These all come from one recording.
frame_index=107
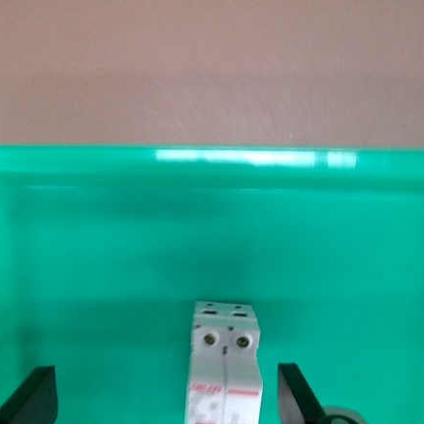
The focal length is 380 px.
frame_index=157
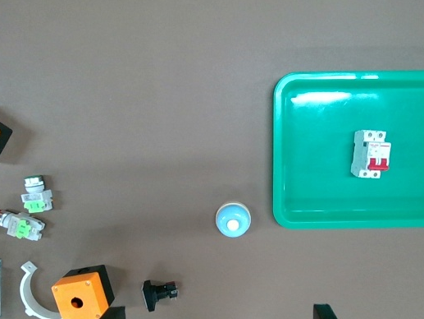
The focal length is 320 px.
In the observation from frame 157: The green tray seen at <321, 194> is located 44.8 centimetres from the end effector's fingertips.
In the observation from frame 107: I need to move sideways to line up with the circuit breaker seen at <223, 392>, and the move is 2.7 centimetres right.
